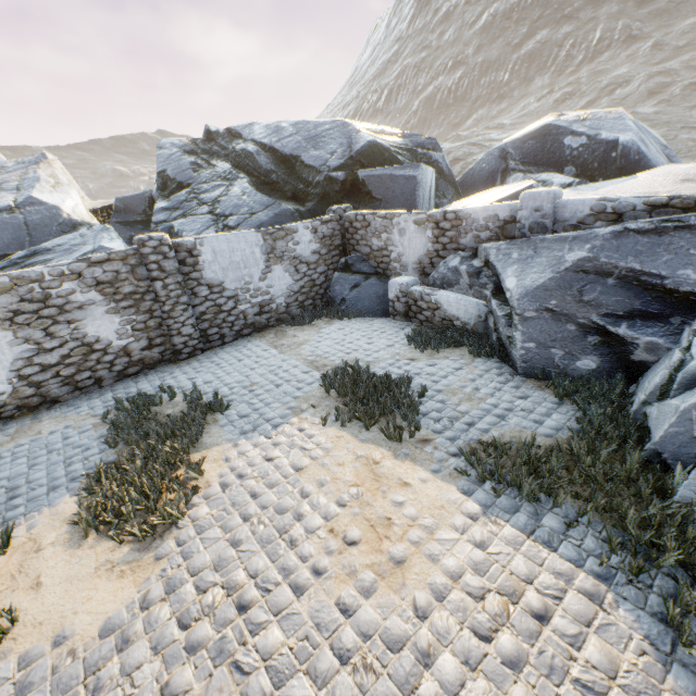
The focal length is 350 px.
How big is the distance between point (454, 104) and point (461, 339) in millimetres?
77530

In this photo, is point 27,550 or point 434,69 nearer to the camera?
point 27,550

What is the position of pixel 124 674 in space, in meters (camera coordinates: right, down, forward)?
(-1.99, 2.91, 3.10)

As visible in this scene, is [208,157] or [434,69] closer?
[208,157]

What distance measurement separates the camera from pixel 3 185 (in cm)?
1541

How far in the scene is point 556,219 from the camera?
7.37 metres

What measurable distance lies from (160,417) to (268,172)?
12279mm

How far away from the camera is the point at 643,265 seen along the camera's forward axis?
5809 millimetres

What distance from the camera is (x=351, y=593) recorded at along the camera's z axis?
3.52 m

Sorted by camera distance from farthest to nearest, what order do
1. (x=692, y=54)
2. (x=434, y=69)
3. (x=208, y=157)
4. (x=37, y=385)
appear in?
1. (x=434, y=69)
2. (x=692, y=54)
3. (x=208, y=157)
4. (x=37, y=385)

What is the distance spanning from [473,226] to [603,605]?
772cm

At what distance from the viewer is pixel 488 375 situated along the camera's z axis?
7008mm

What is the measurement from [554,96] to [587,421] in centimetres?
6485

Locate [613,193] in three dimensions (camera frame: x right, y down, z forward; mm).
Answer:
(7969, -4644, 10430)

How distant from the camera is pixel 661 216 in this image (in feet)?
20.4

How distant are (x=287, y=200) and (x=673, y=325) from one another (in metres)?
13.4

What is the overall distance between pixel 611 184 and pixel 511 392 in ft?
30.5

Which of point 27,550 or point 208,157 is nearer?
point 27,550

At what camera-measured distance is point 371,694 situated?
9.18 ft

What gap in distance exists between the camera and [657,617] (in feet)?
10.0

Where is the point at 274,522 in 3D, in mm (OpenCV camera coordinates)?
(-925, 2200, 4387)

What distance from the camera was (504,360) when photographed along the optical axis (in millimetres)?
7406

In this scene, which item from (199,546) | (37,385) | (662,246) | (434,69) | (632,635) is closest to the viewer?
(632,635)
